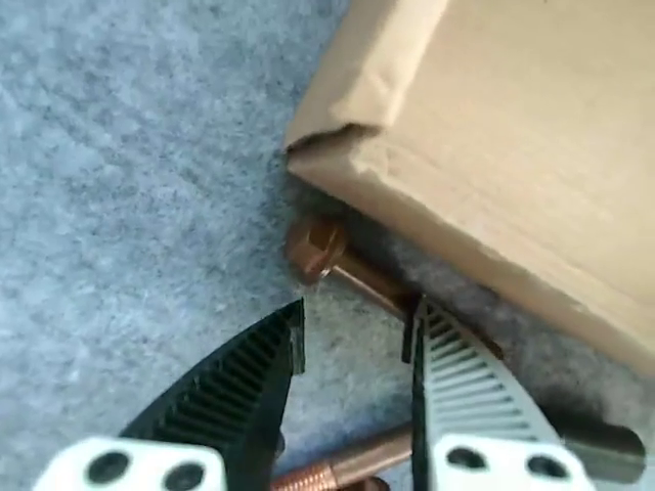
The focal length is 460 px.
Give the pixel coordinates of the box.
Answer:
(490,133)

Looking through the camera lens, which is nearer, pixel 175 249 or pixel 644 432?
pixel 175 249

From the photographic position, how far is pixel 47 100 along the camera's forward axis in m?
0.105

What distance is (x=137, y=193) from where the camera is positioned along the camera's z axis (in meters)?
0.112

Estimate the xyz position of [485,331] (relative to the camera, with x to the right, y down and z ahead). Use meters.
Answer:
(0.047, 0.026, 0.139)

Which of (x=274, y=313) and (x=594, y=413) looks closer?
(x=274, y=313)

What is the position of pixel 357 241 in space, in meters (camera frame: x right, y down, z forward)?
(0.008, -0.001, 0.126)

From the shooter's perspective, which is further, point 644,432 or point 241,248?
point 644,432

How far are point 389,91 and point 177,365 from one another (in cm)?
8.7

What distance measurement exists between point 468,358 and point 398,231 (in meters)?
0.038

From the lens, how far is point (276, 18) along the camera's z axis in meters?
0.112

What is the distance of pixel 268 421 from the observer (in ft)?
0.319

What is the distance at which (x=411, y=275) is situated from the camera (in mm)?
131

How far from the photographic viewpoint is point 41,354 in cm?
11.3

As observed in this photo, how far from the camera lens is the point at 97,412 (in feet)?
0.387

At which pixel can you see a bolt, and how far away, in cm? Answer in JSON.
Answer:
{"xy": [334, 257], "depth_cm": 11.6}

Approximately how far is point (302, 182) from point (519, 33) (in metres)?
0.070

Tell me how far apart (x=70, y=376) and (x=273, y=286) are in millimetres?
55

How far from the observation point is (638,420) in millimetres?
156
